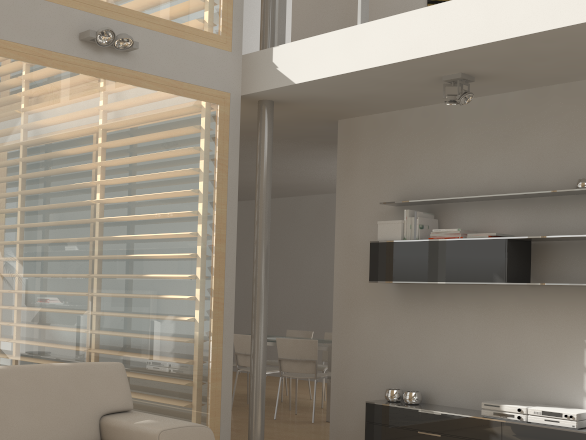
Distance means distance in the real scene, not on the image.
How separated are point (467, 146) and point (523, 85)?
25.1 inches

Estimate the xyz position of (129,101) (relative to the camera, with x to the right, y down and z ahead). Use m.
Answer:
(-1.08, -0.78, 5.95)

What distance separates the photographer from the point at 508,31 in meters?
4.98

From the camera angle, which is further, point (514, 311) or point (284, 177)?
point (284, 177)

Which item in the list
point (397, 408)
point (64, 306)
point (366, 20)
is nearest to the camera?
point (64, 306)

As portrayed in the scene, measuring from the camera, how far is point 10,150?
17.6 ft

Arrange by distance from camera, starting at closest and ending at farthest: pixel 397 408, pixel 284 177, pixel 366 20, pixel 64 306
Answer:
pixel 64 306, pixel 366 20, pixel 397 408, pixel 284 177

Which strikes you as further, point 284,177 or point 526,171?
point 284,177

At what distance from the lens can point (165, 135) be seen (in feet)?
20.1

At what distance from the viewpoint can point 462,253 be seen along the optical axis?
604cm

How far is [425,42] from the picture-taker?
5.40 m

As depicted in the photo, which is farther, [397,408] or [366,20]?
[397,408]

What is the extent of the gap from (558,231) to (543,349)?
0.79m

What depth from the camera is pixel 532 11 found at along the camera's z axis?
488 centimetres

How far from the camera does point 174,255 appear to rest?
6.14 meters

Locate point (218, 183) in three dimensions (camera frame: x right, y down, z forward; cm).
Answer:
(-54, -26, 644)

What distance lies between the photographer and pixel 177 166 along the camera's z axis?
620 cm

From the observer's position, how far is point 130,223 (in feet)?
19.4

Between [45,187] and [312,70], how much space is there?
1934mm

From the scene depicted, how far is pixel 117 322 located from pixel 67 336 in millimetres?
369

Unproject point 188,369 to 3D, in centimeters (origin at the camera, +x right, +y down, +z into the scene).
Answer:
(-73, 105, 618)

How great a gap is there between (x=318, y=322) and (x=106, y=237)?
7.21 meters

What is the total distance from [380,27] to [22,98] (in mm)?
2245
